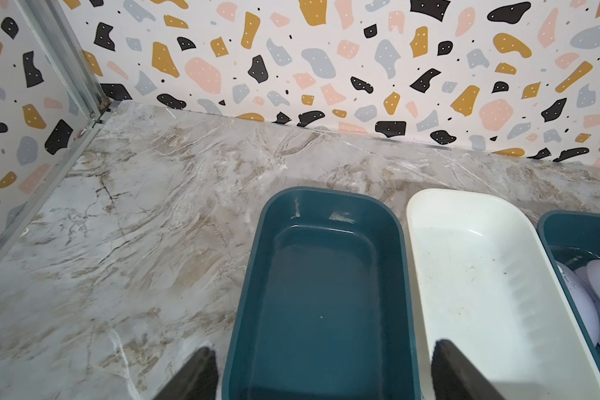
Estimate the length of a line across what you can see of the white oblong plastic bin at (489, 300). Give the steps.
Physical size ≈ 16.1 cm
Edges: (415, 325), (571, 311)
Size in pixels = √((571 - 415)² + (325 - 311)²) = 157 px
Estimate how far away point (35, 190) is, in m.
0.438
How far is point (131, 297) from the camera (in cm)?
32.5
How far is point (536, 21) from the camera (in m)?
0.394
